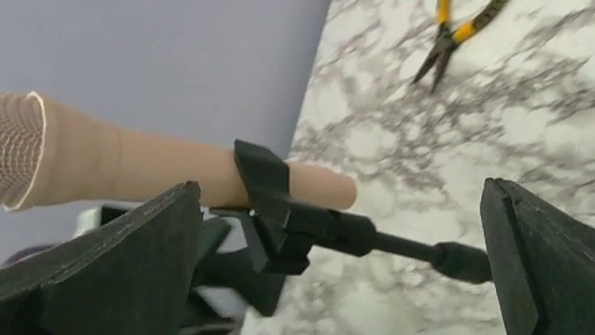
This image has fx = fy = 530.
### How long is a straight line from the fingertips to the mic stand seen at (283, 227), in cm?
~11 cm

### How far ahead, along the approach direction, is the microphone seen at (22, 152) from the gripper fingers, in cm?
~4 cm

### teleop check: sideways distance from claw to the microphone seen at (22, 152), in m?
0.13 m left

